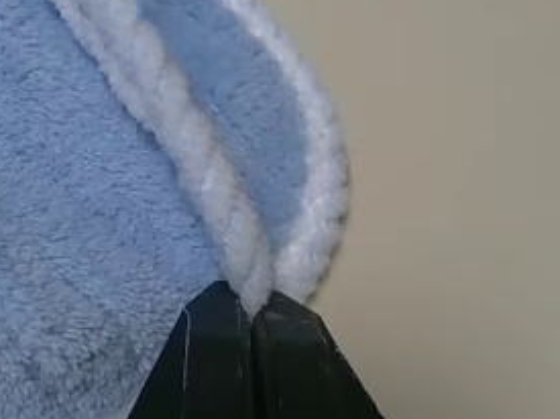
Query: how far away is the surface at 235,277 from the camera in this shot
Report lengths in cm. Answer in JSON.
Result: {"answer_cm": 12.6}
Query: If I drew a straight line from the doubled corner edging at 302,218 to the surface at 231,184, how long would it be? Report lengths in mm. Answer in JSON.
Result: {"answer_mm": 13}
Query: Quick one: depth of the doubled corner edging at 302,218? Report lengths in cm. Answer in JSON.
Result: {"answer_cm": 13.5}
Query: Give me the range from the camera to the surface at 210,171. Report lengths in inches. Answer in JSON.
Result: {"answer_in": 5.2}
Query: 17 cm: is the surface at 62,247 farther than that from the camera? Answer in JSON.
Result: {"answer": false}
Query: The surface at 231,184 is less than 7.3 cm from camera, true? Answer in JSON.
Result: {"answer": false}
